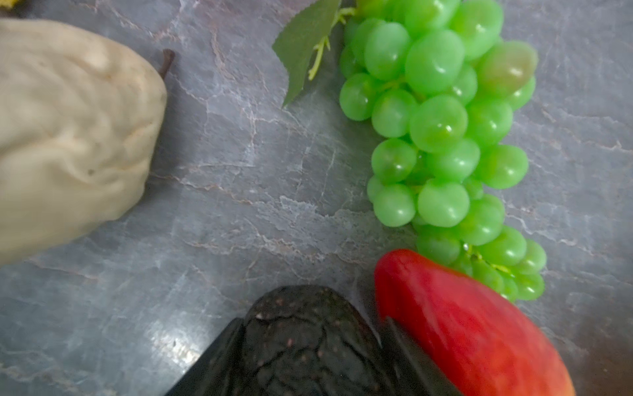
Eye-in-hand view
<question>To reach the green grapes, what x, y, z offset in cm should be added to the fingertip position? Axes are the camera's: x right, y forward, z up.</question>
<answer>(4.5, -1.8, 7.2)</answer>
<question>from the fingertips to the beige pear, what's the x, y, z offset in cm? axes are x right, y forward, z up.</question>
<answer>(-6.8, -3.3, 6.9)</answer>
